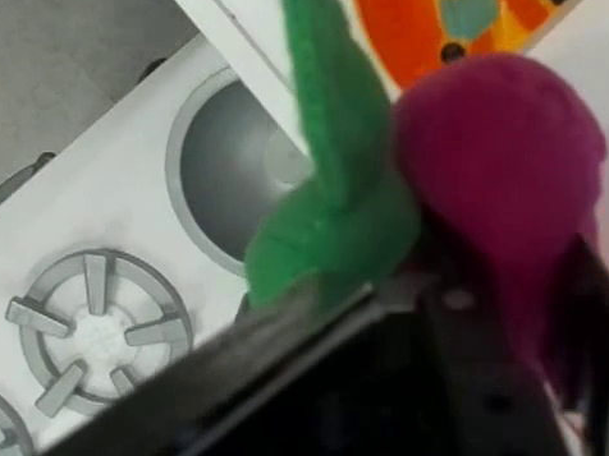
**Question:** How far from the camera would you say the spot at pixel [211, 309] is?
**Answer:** Roughly 712 mm.

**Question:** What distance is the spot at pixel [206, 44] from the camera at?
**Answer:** Roughly 647 mm.

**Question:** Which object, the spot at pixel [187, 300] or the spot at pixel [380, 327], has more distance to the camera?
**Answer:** The spot at pixel [187, 300] is further away.

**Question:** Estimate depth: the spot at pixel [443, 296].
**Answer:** Estimated at 131 mm.

